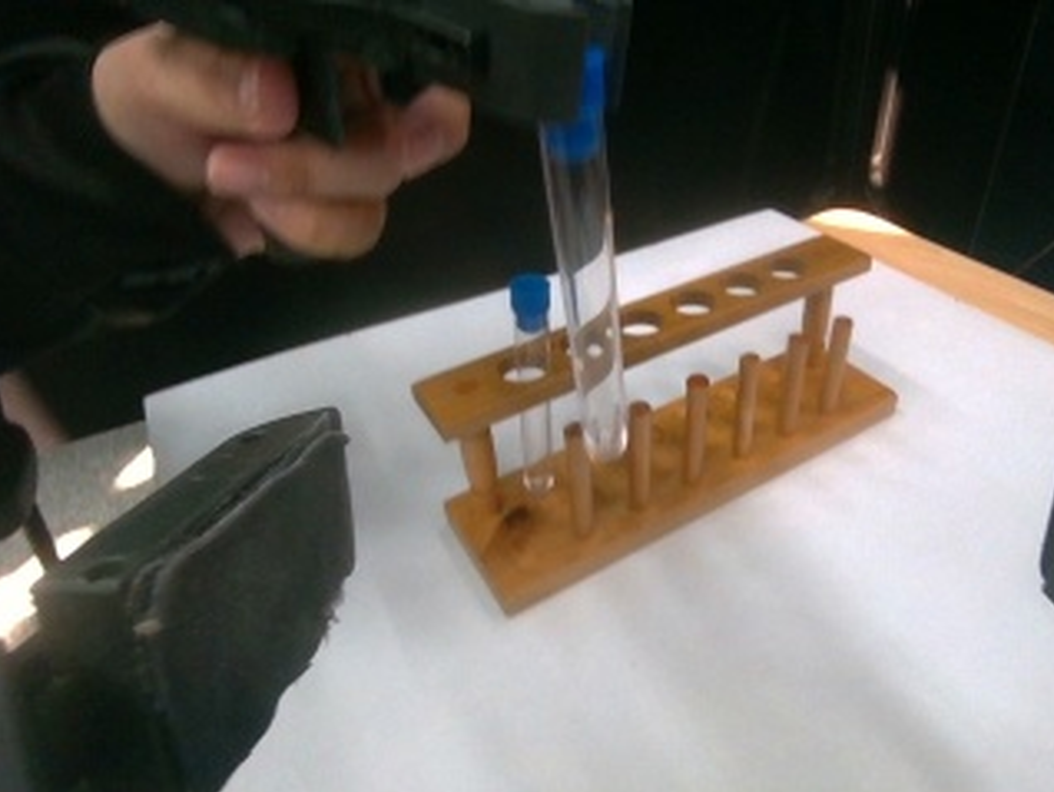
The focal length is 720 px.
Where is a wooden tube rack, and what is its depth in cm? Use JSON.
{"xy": [754, 422], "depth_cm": 34.7}
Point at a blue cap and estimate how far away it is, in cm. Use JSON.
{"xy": [528, 286], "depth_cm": 27.1}
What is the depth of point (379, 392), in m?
0.440
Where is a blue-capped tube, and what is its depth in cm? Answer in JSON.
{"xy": [571, 140], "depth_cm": 15.3}
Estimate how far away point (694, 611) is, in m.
0.303
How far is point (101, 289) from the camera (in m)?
0.257
